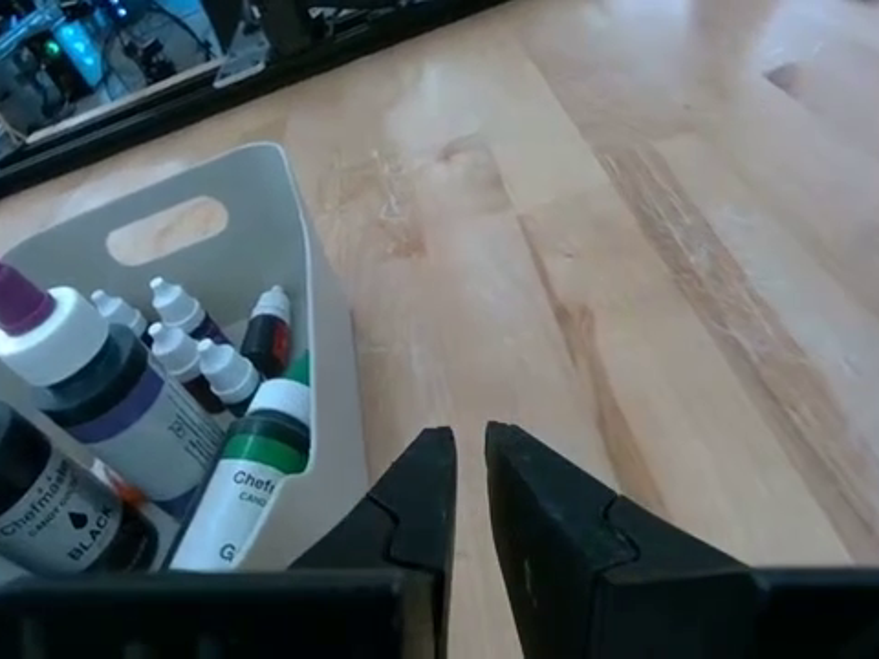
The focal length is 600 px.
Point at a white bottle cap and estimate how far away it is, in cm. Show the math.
Position in the image: (52, 350)
Edge pixels: (13, 369), (94, 306)
Size in pixels = √((94 − 13)² + (369 − 306)²) = 103 px
Real size ≈ 2.6 cm
Depth = focal length × real size ÷ size in pixels = 600 × 2.6 ÷ 103 = 15.1 cm
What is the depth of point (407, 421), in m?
0.22
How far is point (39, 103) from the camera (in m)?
4.02
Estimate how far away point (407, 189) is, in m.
0.34
